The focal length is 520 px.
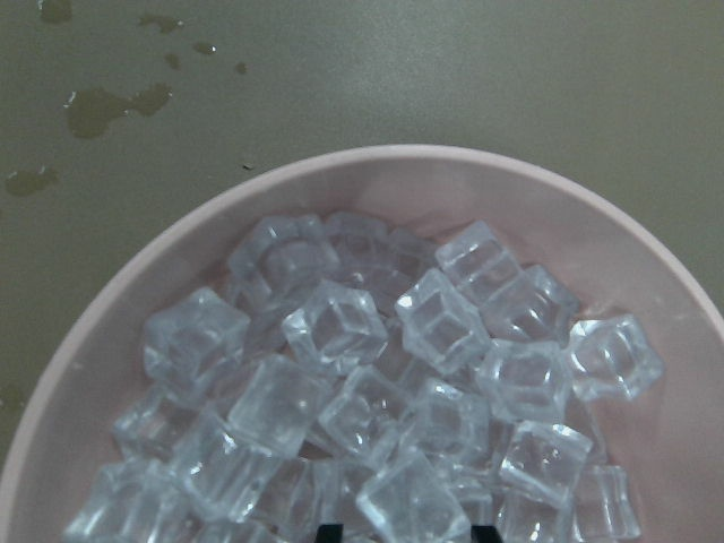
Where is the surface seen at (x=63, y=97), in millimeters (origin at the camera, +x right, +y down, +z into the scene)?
(-124, -71, 216)

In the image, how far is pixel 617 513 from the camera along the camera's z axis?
17.8 centimetres

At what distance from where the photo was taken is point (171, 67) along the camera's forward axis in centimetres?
22.4

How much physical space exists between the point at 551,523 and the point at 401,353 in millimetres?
75

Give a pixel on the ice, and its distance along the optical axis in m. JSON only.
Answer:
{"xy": [341, 328], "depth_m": 0.155}

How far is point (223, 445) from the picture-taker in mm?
145

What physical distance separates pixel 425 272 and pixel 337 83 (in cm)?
11.3

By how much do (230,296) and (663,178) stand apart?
224 mm

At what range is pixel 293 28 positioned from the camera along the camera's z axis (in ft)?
0.768

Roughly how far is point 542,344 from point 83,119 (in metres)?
0.200

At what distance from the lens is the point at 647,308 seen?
161mm

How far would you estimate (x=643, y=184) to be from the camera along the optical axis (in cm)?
25.8

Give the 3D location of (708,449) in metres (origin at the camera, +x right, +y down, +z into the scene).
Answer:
(0.106, 0.055, 0.160)

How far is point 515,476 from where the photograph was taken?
0.546 feet

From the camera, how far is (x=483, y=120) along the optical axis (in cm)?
24.6

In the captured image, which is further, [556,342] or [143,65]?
[143,65]

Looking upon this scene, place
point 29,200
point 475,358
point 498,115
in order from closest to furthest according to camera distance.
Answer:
point 475,358 → point 29,200 → point 498,115

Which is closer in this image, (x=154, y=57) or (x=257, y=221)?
(x=257, y=221)
